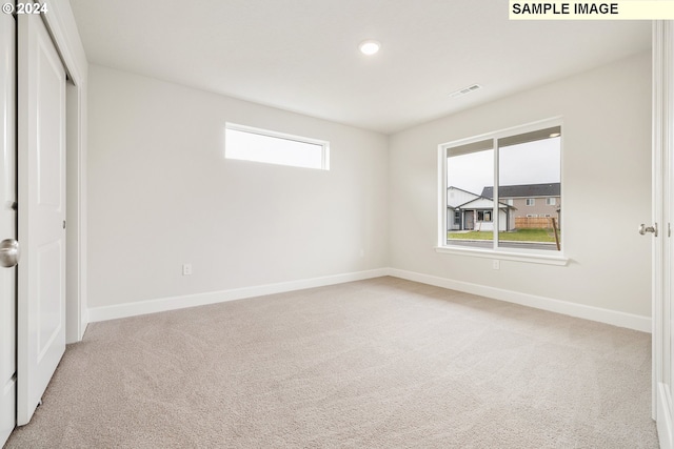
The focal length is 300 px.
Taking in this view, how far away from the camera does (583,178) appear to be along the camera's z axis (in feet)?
9.86

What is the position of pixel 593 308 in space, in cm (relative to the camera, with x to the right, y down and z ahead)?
(251, 83, 292)

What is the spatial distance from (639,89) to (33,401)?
4783 mm

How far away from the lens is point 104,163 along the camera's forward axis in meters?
2.90

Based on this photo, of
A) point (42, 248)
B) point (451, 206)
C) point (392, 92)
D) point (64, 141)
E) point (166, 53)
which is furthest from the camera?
point (451, 206)

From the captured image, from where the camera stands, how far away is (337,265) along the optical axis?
15.2ft

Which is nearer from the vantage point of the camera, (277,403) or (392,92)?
(277,403)

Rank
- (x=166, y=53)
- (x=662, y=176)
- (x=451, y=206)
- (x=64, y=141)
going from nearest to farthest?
(x=662, y=176), (x=64, y=141), (x=166, y=53), (x=451, y=206)

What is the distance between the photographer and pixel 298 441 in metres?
1.33

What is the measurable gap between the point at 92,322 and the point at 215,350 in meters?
1.51

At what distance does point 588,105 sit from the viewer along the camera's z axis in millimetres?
2949

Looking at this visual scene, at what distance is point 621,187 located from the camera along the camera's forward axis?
276 centimetres

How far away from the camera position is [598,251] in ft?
9.55

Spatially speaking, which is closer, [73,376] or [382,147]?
[73,376]

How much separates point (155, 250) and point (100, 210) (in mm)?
613

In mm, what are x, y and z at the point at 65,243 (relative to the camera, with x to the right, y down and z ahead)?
(-1987, 139, 2188)

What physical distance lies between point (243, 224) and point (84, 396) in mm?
2284

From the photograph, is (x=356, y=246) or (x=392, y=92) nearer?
(x=392, y=92)

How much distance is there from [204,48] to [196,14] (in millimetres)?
438

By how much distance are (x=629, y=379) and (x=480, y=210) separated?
256cm

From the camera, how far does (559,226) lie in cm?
328

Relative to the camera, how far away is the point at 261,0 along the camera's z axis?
2047mm

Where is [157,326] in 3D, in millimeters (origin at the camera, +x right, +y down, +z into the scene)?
(-1639, 932, 2725)
